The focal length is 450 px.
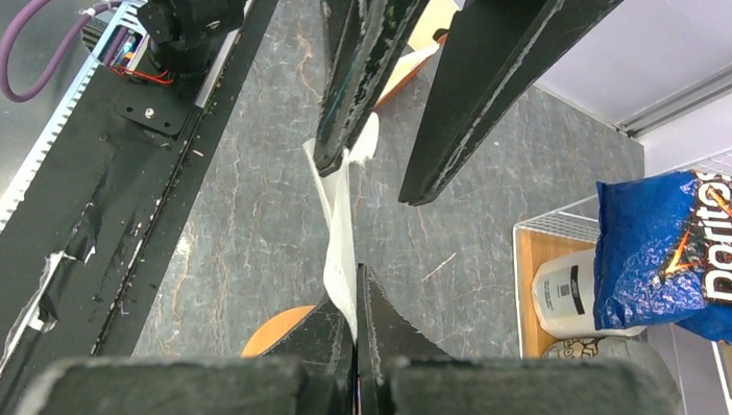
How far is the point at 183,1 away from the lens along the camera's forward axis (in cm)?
40.1

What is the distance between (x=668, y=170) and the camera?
794mm

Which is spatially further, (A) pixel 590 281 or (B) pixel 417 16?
(A) pixel 590 281

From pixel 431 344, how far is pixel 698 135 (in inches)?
35.19

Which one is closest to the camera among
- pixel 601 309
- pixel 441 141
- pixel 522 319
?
pixel 441 141

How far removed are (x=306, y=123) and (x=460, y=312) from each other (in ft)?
1.035

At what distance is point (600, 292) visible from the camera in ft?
1.381

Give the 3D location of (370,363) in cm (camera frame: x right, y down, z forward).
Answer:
(0.1, 2.6, 7.3)

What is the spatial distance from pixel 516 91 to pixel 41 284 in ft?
1.505

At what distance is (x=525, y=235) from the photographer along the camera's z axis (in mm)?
656

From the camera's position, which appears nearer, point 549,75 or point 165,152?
point 165,152

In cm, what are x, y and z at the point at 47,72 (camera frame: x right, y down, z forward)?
(-33.1, -14.0, 46.3)

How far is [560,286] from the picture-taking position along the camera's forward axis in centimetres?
57.5

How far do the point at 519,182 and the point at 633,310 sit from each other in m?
0.324

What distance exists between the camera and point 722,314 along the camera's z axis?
0.376m

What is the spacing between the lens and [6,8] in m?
0.473

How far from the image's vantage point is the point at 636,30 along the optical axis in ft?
2.340

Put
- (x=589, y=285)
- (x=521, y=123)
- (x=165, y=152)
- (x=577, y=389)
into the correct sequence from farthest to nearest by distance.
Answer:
1. (x=521, y=123)
2. (x=589, y=285)
3. (x=165, y=152)
4. (x=577, y=389)

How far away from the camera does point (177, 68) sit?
1.648ft

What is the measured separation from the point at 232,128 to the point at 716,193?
50.7cm

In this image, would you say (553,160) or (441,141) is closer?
(441,141)

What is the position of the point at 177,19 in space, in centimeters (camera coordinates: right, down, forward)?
(-17.3, -17.3, 41.5)

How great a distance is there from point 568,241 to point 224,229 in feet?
1.651
